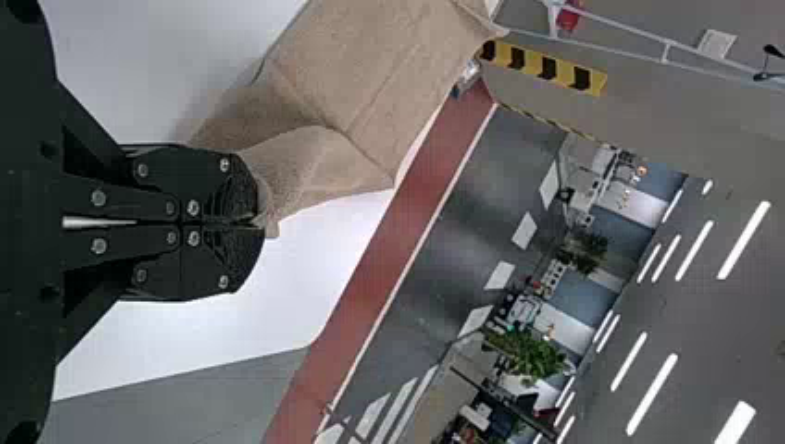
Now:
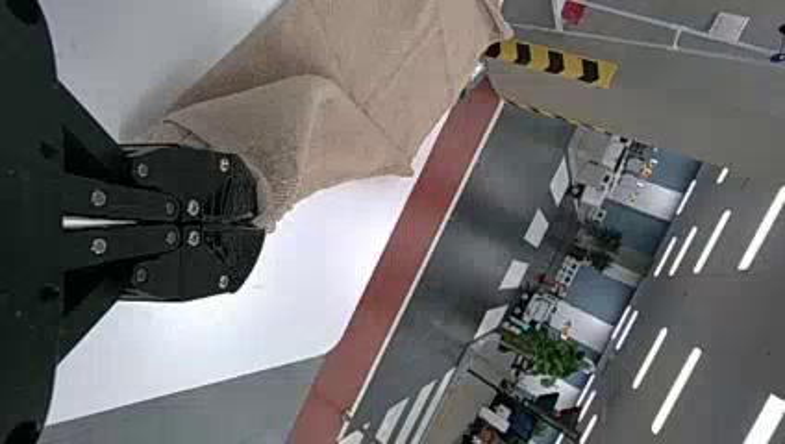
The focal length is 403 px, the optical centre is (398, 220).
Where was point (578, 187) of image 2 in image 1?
[567, 192]
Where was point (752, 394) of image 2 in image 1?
[723, 400]
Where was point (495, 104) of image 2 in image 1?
[488, 106]
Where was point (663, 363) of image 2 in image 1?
[641, 368]
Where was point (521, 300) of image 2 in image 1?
[506, 301]
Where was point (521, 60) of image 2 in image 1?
[515, 64]
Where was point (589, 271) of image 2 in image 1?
[574, 274]
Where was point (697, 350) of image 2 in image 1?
[673, 356]
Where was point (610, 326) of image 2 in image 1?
[591, 330]
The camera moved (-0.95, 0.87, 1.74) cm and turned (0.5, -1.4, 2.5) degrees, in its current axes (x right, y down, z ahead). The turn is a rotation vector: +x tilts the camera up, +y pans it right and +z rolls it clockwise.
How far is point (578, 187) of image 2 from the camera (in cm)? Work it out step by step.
Match in image 1: (567, 192)
Lens distortion: small
Corrected for the turn = (567, 192) rotated by (-0.5, 1.4, -2.5) degrees = (577, 188)
Disparity in x = 577 - 578 = -1 px, too small to triangulate
Estimated depth: about 870.9 cm
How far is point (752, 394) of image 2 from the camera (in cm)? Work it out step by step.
Match in image 1: (723, 400)
Lens distortion: small
Corrected for the turn = (723, 400) rotated by (-0.5, 1.4, -2.5) degrees = (749, 393)
Disparity in x = 749 - 752 = -3 px, too small to triangulate
Estimated depth: about 351.4 cm
